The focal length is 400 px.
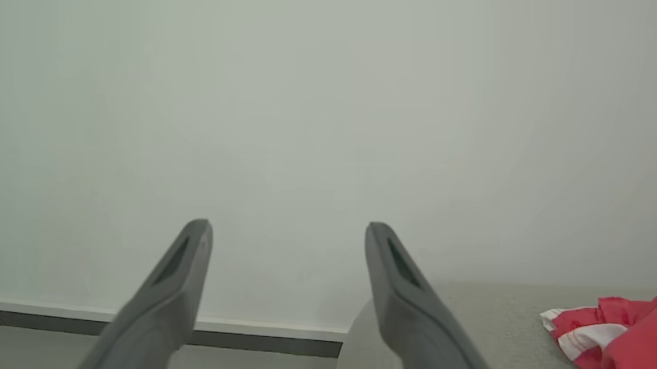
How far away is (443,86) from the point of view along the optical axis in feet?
2.158

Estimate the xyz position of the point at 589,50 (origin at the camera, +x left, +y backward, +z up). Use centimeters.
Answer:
(-40.4, -64.5, 20.9)

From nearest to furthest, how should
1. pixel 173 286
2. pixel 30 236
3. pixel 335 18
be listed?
1. pixel 173 286
2. pixel 335 18
3. pixel 30 236

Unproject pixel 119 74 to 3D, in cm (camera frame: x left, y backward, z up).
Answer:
(34.9, -63.5, 18.4)

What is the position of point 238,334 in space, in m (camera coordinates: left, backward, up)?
(0.188, -0.784, -0.311)

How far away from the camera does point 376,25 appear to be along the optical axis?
0.629 metres

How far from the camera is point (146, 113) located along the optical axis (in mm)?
655

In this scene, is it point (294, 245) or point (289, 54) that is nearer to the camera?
point (289, 54)

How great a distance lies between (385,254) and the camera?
9.9 centimetres

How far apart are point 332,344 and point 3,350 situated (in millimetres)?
674

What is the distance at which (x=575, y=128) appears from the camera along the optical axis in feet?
2.238

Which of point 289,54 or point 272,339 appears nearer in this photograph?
point 289,54

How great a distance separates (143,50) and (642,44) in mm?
788

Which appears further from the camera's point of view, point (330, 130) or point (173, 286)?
point (330, 130)

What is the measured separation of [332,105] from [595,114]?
1.412 feet

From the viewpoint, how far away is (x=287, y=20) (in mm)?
622

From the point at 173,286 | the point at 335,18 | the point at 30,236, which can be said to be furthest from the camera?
the point at 30,236

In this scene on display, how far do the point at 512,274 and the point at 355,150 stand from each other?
390 mm

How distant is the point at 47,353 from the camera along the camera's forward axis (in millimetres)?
719

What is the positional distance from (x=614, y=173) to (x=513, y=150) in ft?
0.605

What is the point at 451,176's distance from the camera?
705 mm

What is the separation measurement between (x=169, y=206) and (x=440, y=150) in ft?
1.623

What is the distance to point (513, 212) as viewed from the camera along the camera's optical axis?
72.7 cm
